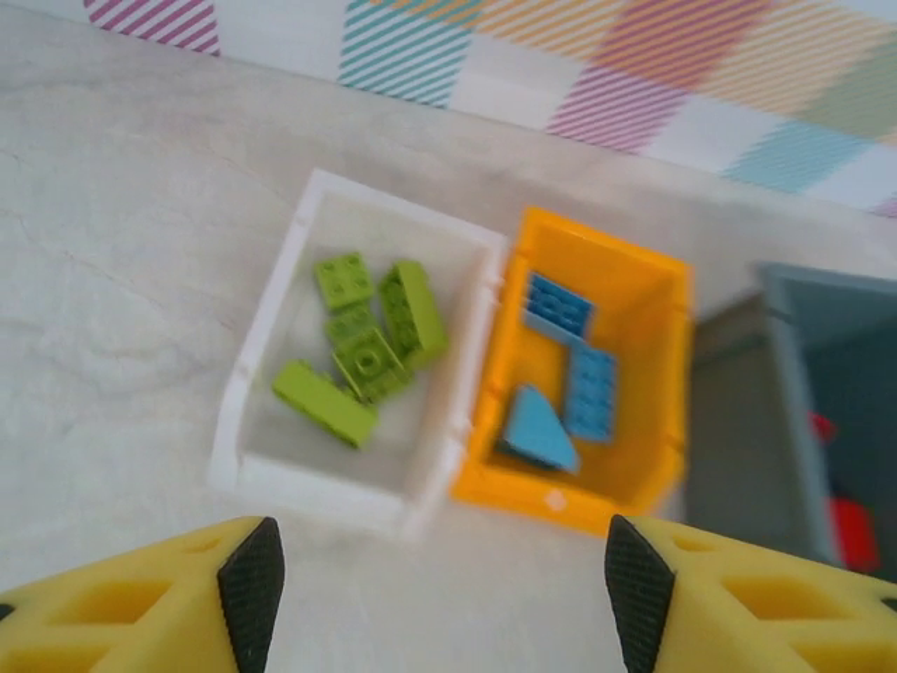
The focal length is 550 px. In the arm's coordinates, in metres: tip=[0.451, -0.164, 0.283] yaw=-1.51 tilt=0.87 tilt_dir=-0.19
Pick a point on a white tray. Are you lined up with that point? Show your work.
White tray: pixel (324, 484)
Where the gripper would land if it went straight down: (316, 553)
Error right in the image ≈ -0.003 m
Error up in the image ≈ 0.034 m
Image right, in the arm's axes = (cos(yaw), sin(yaw)) = (cos(-1.51), sin(-1.51)) = (0.061, -0.998)
Image up, in the arm's axes = (-sin(yaw), cos(yaw)) = (0.998, 0.061)
Move = error right × image right + error up × image up = -0.003 × (0.061, -0.998) + 0.034 × (0.998, 0.061) = (0.034, 0.005) m
New position = tip + move = (0.451, -0.164) + (0.034, 0.005) = (0.485, -0.159) m
Length of the move = √(0.034² + 0.005²) = 0.034 m
Lined up (within 0.02 m)? 0.034 ≥ 0.02, so no
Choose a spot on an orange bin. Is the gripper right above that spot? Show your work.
Orange bin: pixel (561, 498)
Where the gripper would land if it went straight down: (316, 553)
Error right in the image ≈ 0.136 m
Error up in the image ≈ 0.030 m
Image right, in the arm's axes = (cos(yaw), sin(yaw)) = (cos(-1.51), sin(-1.51)) = (0.061, -0.998)
Image up, in the arm's axes = (-sin(yaw), cos(yaw)) = (0.998, 0.061)
Move = error right × image right + error up × image up = 0.136 × (0.061, -0.998) + 0.030 × (0.998, 0.061) = (0.038, -0.134) m
New position = tip + move = (0.451, -0.164) + (0.038, -0.134) = (0.489, -0.298) m
Length of the move = √(0.038² + (-0.134)²) = 0.139 m
Lined up (within 0.02 m)? 0.139 ≥ 0.02, so no
